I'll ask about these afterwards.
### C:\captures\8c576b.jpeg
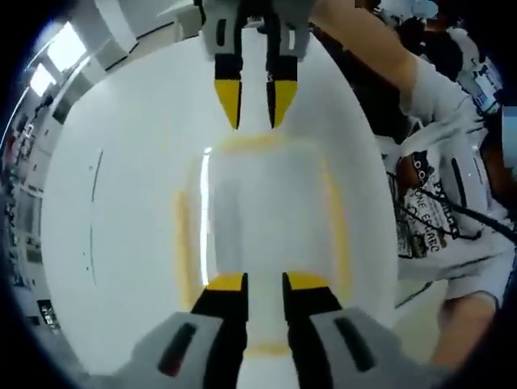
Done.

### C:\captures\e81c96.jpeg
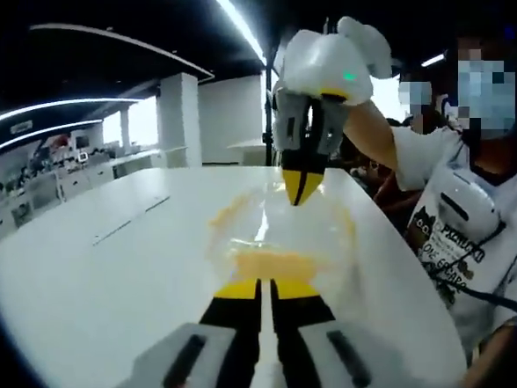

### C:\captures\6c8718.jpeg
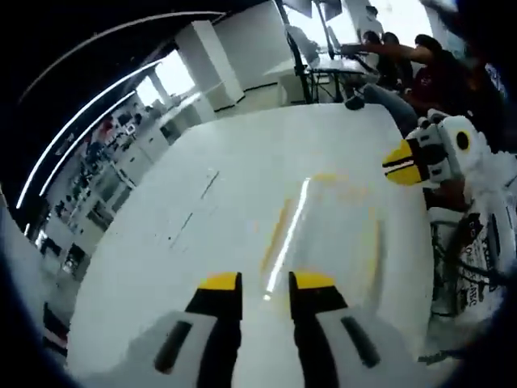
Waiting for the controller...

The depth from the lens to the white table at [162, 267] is 33.6 centimetres.
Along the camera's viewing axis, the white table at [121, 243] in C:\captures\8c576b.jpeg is 20.3 centimetres out.
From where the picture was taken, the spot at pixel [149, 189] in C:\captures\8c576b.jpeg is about 22.5 centimetres away.
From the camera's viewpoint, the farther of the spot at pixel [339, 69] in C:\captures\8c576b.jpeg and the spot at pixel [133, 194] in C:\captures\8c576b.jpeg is the spot at pixel [339, 69] in C:\captures\8c576b.jpeg.
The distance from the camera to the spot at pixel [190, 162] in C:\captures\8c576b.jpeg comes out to 23.4 centimetres.
